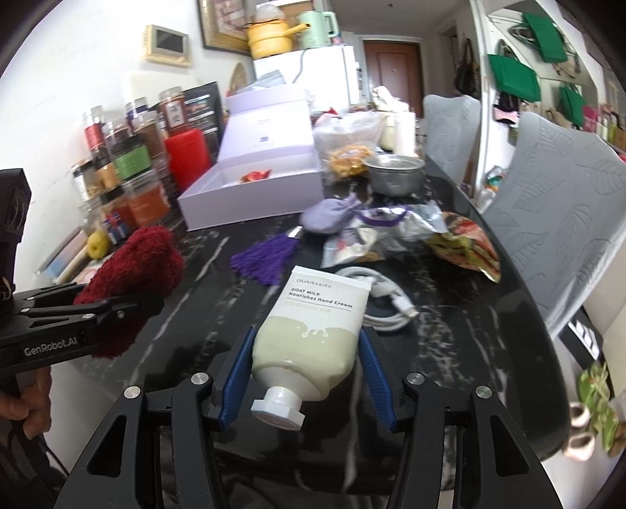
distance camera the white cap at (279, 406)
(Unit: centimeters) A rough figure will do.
~8 centimeters.
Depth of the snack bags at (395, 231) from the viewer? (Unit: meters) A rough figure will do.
~0.21 meters.
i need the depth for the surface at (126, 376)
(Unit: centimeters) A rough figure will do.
~16 centimeters.
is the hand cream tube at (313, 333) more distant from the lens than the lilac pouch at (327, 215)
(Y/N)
N.
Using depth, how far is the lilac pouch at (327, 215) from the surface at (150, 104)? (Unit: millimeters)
~672 millimeters.
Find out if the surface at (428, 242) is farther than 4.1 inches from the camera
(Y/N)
Y.
